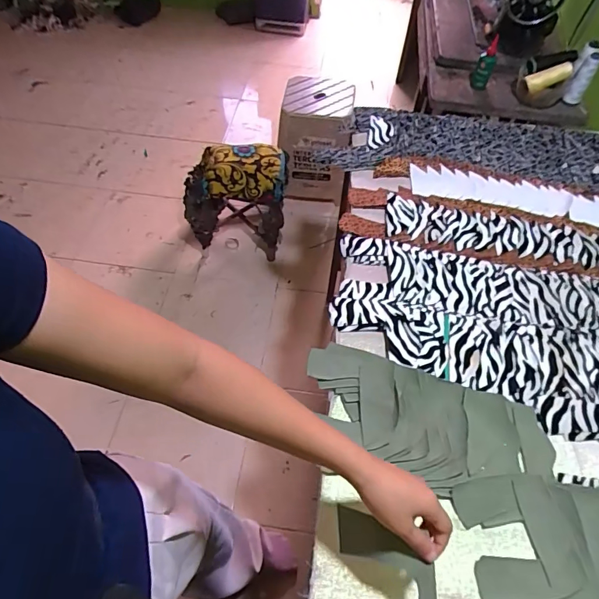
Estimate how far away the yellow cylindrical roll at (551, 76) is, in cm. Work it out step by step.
Opposite edges: (525, 86), (573, 69)
Real size ~ 12.2 cm
Apparent size = sqrt((573 - 525)**2 + (86 - 69)**2) = 51 px
Focal length ~ 430 px
Distance from the camera = focal length * real size / apparent size = 430 * 12.2 / 51 = 102.9 cm
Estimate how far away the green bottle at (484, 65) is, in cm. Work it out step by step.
Opposite edges: (498, 34), (474, 89)
Real size ~ 15.1 cm
Apparent size = sqrt((498 - 474)**2 + (89 - 34)**2) = 60 px
Distance from the camera = focal length * real size / apparent size = 430 * 15.1 / 60 = 108.2 cm
